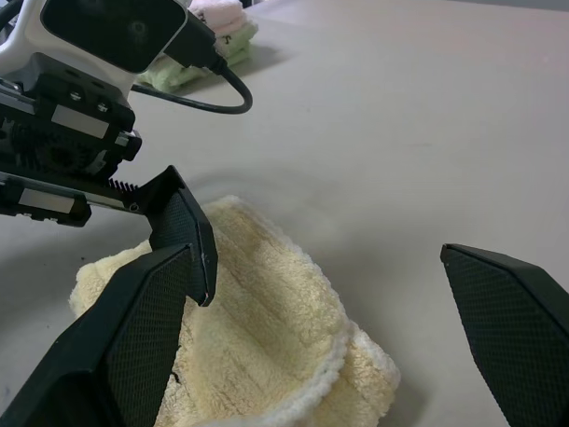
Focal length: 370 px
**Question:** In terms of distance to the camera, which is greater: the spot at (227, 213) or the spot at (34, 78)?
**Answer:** the spot at (227, 213)

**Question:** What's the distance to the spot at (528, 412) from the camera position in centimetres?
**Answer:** 6.8 cm

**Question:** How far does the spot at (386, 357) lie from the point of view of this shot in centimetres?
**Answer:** 15.5 cm

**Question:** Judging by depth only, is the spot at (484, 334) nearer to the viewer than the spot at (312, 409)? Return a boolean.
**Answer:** true

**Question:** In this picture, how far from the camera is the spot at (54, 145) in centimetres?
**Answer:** 14.0 cm

